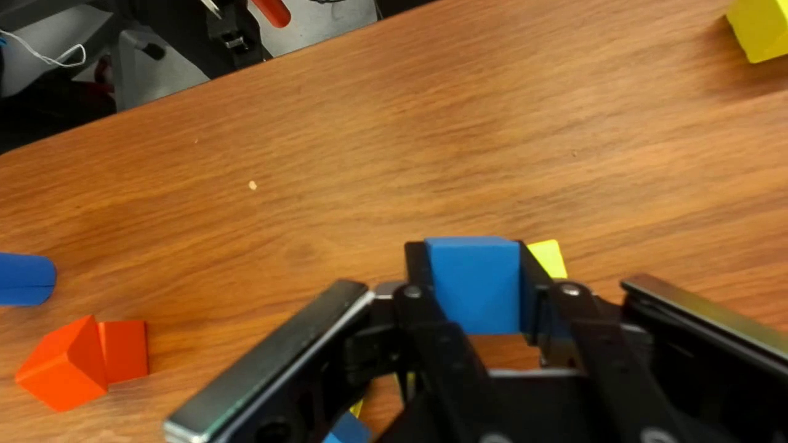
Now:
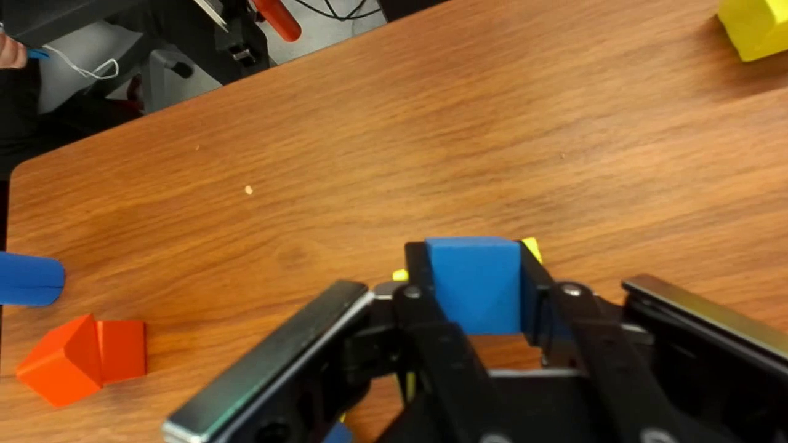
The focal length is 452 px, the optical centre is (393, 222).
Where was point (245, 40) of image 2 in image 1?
[239, 28]
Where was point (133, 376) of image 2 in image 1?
[136, 376]
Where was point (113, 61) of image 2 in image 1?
[80, 46]
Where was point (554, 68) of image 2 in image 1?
[565, 65]
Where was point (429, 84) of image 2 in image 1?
[439, 79]
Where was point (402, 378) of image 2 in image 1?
on the gripper
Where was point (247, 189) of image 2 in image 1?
[251, 185]
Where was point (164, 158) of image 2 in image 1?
[160, 151]
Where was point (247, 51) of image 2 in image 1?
[241, 39]
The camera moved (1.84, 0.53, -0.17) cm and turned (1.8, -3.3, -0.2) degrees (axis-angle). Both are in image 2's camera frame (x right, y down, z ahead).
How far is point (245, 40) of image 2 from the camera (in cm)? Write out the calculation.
Match in image 1: (239, 28)
Lens distortion: small
Without the rotation = (239, 28) rotated by (-1.8, 3.3, 0.2) degrees = (270, 47)
Parallax in x = 270 - 245 = 25 px
Pixels from centre = 270 - 393 = -123 px
Depth = (focal length · move right - pixels from centre · move ahead) / parallax = (452 · 1.84 - (-123) · (-0.17)) / 25 = (831.68 - 20.91) / 25 = 810.77 / 25 = 32.4 cm
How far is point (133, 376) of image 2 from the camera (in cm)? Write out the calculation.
Match in image 1: (136, 376)
Lens distortion: small
Without the rotation = (136, 376) rotated by (-1.8, 3.3, 0.2) degrees = (166, 386)
Parallax in x = 166 - 133 = 33 px
Pixels from centre = 166 - 393 = -227 px
Depth = (focal length · move right - pixels from centre · move ahead) / parallax = (452 · 1.84 - (-227) · (-0.17)) / 33 = (831.68 - 38.59) / 33 = 793.09 / 33 = 24.0 cm
